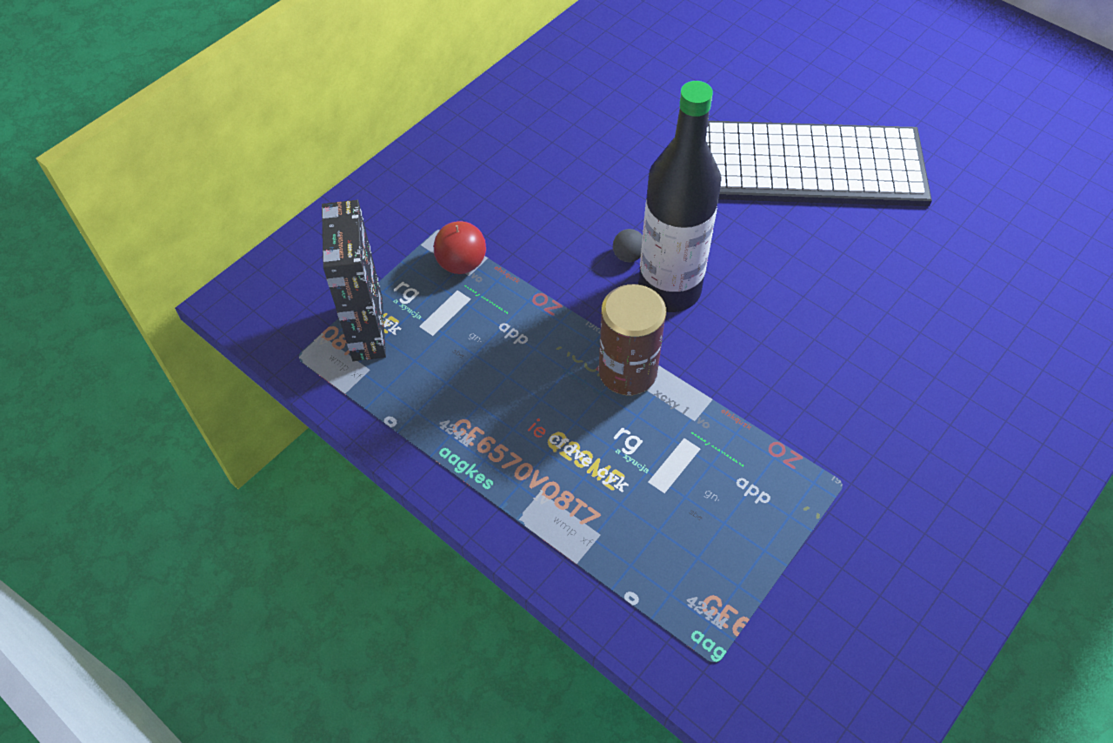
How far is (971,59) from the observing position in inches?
56.78

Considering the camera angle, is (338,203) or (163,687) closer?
(338,203)

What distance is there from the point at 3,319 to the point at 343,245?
1.293 metres

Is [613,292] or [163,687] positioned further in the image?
[163,687]

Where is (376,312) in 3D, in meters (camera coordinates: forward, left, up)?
(1.130, 0.197, 0.064)

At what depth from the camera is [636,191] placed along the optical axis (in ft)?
4.304

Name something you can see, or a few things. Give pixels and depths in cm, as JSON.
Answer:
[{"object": "box", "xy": [353, 279], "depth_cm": 105.1}, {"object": "bottle", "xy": [681, 206], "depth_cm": 105.6}]

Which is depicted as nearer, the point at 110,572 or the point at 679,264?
the point at 679,264

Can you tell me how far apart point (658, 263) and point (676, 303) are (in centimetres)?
7.1

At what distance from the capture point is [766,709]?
0.959 meters

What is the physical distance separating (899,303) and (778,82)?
15.44 inches

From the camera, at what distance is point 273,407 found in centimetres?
174.6

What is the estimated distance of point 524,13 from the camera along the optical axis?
167.5 cm

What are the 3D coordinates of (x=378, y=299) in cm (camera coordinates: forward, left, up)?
(116.9, 20.2, 8.1)

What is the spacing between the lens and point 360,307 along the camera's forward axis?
1090 millimetres

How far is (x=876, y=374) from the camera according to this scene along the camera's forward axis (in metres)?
1.159

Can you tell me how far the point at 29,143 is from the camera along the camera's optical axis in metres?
2.269

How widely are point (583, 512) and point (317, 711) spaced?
0.761 meters
